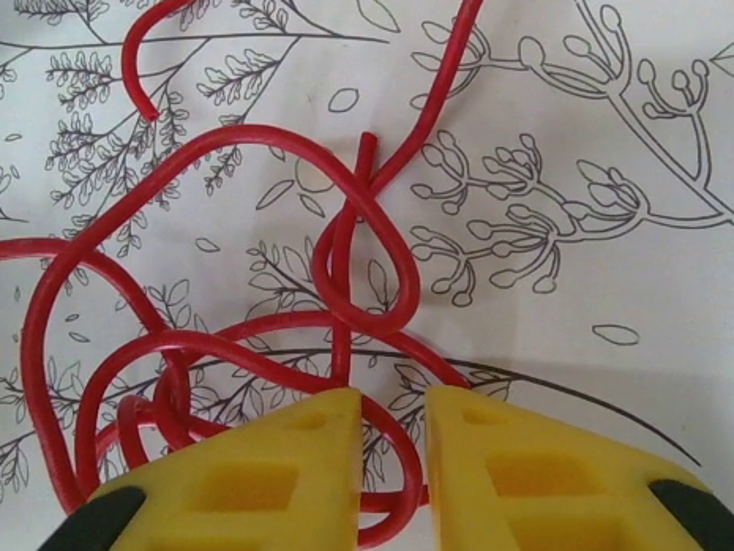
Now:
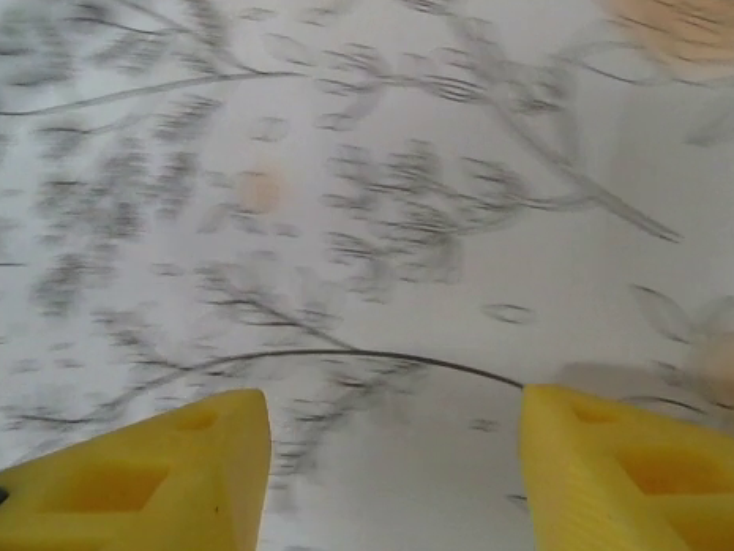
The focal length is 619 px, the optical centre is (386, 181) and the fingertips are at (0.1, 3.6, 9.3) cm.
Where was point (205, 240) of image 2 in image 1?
[255, 217]
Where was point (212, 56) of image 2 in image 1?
[278, 8]
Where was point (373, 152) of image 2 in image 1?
[468, 141]
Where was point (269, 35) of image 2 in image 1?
out of view
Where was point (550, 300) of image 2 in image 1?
[661, 324]
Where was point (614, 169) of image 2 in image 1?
out of view
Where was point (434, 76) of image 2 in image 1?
[549, 64]
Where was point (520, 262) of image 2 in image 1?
[631, 280]
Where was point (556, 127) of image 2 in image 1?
[688, 137]
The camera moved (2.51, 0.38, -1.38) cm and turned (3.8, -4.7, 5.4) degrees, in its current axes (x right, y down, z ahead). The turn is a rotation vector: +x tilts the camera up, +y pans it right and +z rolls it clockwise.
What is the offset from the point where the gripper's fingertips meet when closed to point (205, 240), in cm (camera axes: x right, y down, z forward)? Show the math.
Match in image 1: (255, 217)
Lens distortion: small
Without the rotation = (255, 217) rotated by (-3.8, 4.7, -5.4) degrees = (312, 267)
Shift in x = 312 - 205 = 107 px
Pixels from centre = 312 - 386 = -74 px
Depth = (focal length * move right - pixels from centre * move ahead) / shift = (619 * 2.51 - (-74) * (-1.38)) / 107 = (1553.69 - 102.12) / 107 = 1451.57 / 107 = 13.6 cm
Right of the camera = (x - centre x) * depth / focal length = (205 - 386) * 13.6 / 619 = -4.0 cm
Down from the camera = (y - centre y) * depth / focal length = (240 - 181) * 13.6 / 619 = 1.3 cm
Offset = (right, down, depth) - fingertips = (-4.0, 1.3, 13.6) - (0.1, 3.6, 9.3) = (-4.1, -2.3, 4.3) cm
Between the fingers? no
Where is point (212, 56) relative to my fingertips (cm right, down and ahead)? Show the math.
Match in image 1: (278, 8)
Lens distortion: small
Without the rotation = (278, 8) rotated by (-3.8, 4.7, -5.4) degrees = (317, 61)
Shift in x = 317 - 212 = 105 px
Pixels from centre = 317 - 386 = -69 px
Depth = (focal length * move right - pixels from centre * move ahead) / shift = (619 * 2.51 - (-69) * (-1.38)) / 105 = (1553.69 - 95.22) / 105 = 1458.47 / 105 = 13.9 cm
Right of the camera = (x - centre x) * depth / focal length = (212 - 386) * 13.9 / 619 = -3.9 cm
Down from the camera = (y - centre y) * depth / focal length = (56 - 181) * 13.9 / 619 = -2.8 cm
Offset = (right, down, depth) - fingertips = (-3.9, -2.8, 13.9) - (0.1, 3.6, 9.3) = (-4.0, -6.4, 4.6) cm
Between the fingers? no
